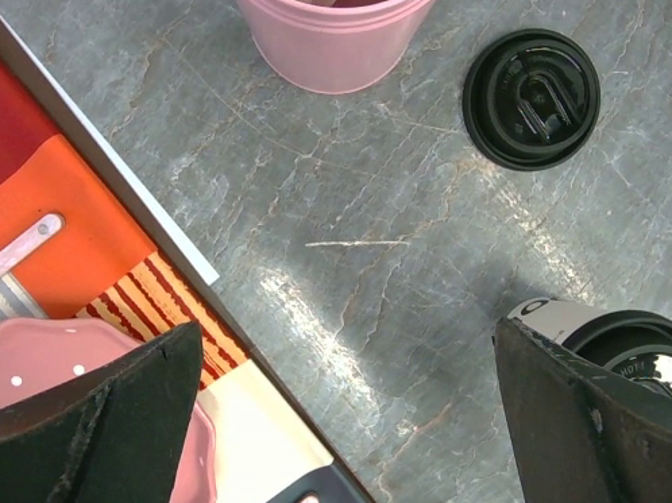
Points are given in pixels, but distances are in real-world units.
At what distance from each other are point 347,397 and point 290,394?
40 millimetres

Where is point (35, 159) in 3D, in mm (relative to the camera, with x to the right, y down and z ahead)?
(-187, -57, 334)

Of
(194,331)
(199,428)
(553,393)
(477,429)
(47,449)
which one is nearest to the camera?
(47,449)

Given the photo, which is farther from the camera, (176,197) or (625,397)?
(176,197)

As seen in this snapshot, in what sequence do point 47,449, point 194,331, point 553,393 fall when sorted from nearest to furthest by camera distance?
1. point 47,449
2. point 553,393
3. point 194,331

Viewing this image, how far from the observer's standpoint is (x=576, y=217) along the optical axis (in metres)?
0.355

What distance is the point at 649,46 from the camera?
0.342m

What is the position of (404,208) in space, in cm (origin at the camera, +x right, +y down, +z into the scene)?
(4.5, -2.9, 35.2)

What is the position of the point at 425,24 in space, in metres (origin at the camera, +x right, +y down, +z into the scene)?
(0.057, -0.145, 0.338)

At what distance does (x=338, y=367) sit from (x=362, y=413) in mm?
38

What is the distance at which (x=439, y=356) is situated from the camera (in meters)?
0.365

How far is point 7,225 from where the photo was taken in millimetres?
344

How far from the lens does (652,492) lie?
69mm

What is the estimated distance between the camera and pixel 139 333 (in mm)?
355

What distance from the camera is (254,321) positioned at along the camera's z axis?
1.176 ft

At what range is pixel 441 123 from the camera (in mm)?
345

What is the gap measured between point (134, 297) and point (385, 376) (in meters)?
0.176

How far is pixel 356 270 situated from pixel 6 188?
23.0cm

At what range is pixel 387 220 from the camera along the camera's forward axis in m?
0.352

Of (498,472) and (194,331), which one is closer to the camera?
(194,331)

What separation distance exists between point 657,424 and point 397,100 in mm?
297

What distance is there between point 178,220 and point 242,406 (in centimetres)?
13.2

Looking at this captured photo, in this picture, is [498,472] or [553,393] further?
[498,472]
